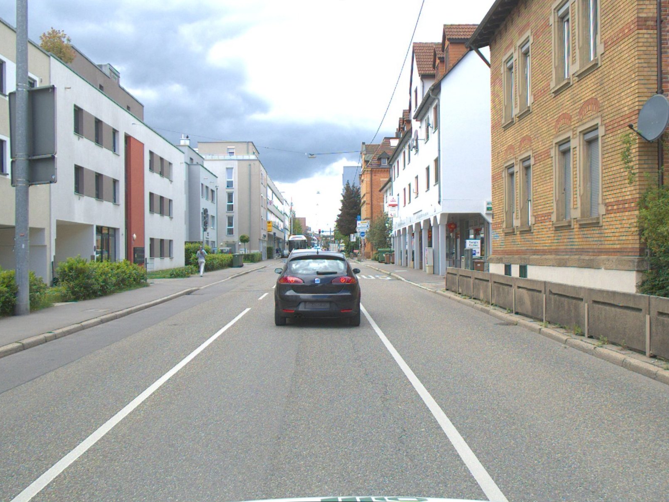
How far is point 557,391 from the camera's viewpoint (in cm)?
742

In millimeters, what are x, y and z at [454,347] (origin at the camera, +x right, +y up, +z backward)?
(1902, -1461, -10717)

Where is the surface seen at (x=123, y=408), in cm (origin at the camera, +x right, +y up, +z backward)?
(-206, -146, -660)

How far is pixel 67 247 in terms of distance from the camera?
116 ft

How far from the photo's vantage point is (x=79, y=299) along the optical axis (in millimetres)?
20313

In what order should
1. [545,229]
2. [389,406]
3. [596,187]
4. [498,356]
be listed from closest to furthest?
[389,406]
[498,356]
[596,187]
[545,229]

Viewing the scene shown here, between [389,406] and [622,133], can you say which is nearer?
[389,406]

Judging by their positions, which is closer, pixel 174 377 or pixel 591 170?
pixel 174 377

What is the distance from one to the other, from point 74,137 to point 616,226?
2643 centimetres

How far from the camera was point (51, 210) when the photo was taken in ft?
97.3

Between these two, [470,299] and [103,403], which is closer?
[103,403]

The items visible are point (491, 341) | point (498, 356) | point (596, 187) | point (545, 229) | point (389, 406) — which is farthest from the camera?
point (545, 229)

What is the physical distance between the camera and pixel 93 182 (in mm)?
35057

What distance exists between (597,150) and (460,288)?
7217 mm

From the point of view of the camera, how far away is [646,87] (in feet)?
42.7

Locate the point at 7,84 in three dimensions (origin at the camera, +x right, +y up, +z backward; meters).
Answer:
(-12.40, 6.02, -25.69)

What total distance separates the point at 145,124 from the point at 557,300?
37.8 meters

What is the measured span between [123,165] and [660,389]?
37331 millimetres

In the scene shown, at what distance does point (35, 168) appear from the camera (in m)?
15.6

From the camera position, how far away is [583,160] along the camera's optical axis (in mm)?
15776

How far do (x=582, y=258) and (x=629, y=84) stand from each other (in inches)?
159

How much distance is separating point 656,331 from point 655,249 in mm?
3568

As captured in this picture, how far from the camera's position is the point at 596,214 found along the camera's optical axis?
1564 centimetres
